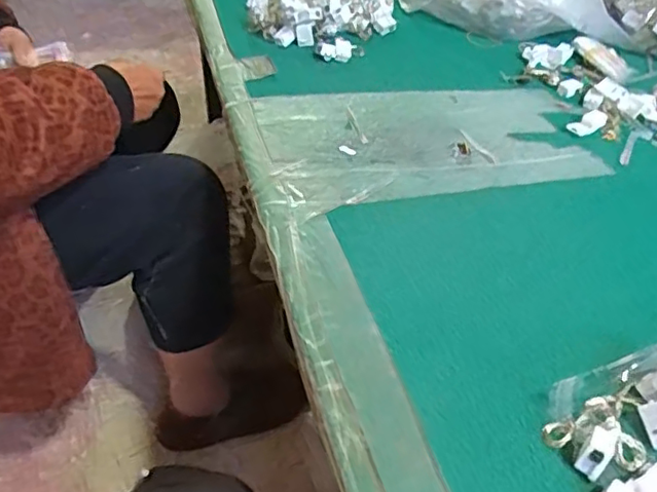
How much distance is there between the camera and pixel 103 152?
2.188ft

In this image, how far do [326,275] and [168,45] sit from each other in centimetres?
182.7

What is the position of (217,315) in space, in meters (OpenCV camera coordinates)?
(-0.139, 0.087, 0.798)

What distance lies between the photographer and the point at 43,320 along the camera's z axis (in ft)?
2.278

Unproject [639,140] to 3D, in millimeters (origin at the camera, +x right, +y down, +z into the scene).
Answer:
(333, -113, 653)

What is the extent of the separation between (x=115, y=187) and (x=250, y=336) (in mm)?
468

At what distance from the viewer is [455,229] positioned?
0.540 meters

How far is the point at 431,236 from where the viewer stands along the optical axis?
531 mm

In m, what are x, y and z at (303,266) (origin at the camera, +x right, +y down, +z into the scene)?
(-0.020, 0.016, 0.505)

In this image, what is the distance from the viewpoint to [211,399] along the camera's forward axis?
3.188ft

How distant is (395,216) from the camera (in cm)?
54.9

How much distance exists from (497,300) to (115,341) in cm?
87.6

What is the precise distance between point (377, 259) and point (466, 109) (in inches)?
10.51

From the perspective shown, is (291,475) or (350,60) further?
(291,475)

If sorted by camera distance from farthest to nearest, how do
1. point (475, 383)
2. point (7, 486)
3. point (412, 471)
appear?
point (7, 486) → point (475, 383) → point (412, 471)

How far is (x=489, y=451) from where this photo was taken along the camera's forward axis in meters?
0.390

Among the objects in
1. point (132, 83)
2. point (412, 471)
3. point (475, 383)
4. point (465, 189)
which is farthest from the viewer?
point (132, 83)

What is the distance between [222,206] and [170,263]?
3.65 inches

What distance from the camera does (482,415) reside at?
0.408 m

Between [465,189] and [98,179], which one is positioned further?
[98,179]

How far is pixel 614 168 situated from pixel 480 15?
327 millimetres

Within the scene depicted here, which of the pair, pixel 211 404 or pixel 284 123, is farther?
pixel 211 404

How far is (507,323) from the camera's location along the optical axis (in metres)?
0.464
